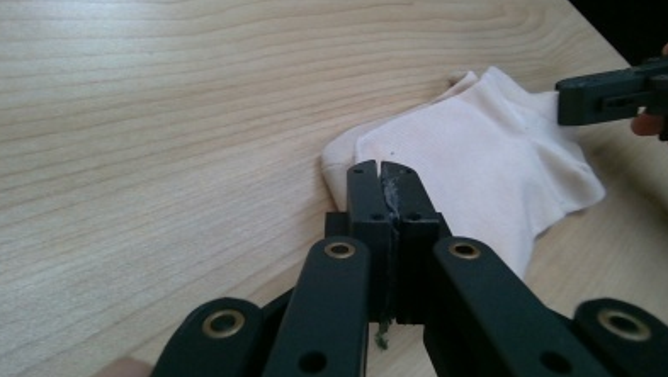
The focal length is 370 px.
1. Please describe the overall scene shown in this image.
A black mechanical gripper extends from the bottom of the image over a surface with a light wood grain. A pale, off-white piece of fabric lies crumpled or folded beyond its jaws. At the right edge, another black tool is at the fabric's edge, with part of a person's finger visible beside it.
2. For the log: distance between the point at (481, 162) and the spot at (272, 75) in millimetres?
101
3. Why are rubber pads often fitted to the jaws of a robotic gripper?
Rubber pads increase friction, which helps prevent held objects from slipping.
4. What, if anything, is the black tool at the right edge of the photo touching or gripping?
The edge of the pale fabric
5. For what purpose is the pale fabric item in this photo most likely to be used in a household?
Possibly wiping or covering things
